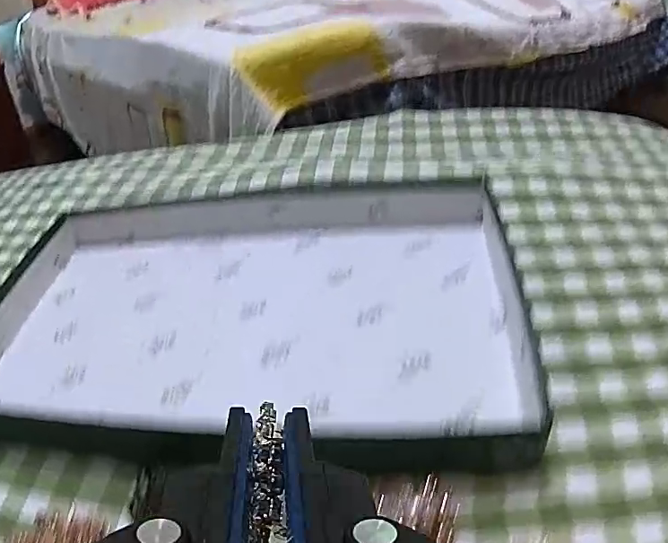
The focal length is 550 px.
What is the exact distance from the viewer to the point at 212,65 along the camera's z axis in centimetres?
65.6

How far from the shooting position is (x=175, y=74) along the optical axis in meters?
0.756

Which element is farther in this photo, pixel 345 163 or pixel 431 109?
pixel 431 109

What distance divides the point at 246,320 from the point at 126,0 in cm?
195.3

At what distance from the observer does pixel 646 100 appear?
1.537m

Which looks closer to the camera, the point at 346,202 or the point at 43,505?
the point at 43,505

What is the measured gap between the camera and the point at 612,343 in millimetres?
285

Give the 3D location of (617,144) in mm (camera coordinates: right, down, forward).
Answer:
(305, -135, 525)

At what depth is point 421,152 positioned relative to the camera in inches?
21.11

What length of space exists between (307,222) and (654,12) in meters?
1.294

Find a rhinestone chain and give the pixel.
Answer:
[266,483]

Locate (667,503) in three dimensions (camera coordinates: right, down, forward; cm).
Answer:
(15.4, 10.1, 20.1)

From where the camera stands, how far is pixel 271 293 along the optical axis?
35.0 cm

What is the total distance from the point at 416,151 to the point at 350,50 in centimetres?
23.7

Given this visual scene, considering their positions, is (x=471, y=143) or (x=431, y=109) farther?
(x=431, y=109)

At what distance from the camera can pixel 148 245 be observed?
1.365 ft

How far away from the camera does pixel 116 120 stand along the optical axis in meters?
1.106
